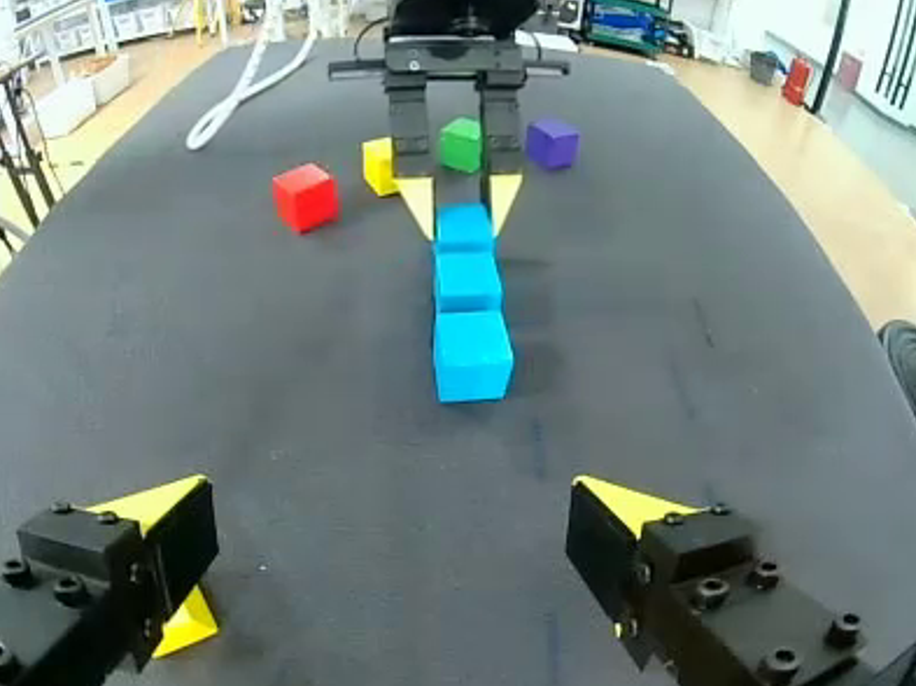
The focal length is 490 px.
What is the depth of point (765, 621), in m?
0.043
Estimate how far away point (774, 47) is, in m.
3.377
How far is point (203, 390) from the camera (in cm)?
22.5
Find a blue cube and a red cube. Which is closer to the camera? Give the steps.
Blue cube: pixel (474, 353), depth ≈ 20.7 cm
Red cube: pixel (304, 190), depth ≈ 29.5 cm
Comparison: 20.7 < 29.5
Closer: blue cube
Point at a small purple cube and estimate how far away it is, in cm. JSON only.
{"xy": [551, 136], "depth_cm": 35.3}
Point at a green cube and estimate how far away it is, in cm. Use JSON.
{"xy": [464, 131], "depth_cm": 35.2}
